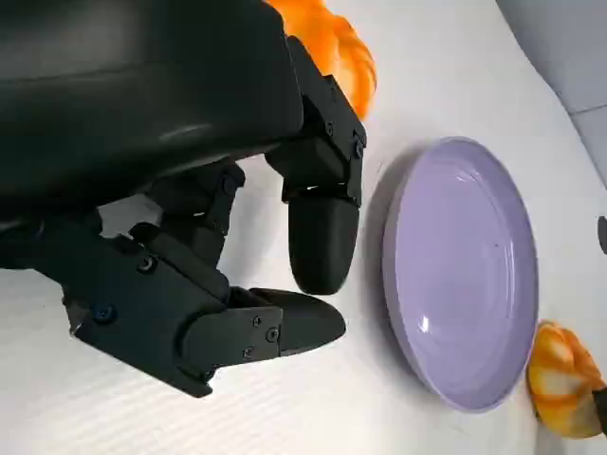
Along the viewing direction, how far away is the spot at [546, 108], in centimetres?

Looks like 43.6 centimetres.

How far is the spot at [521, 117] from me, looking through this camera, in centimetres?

Its depth is about 39.1 centimetres.

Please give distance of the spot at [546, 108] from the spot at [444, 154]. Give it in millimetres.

My estimate is 251 millimetres.

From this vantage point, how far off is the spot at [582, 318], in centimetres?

44.1 centimetres.

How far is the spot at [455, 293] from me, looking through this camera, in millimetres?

It's roughly 287 millimetres from the lens.

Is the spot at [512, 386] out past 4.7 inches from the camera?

Yes

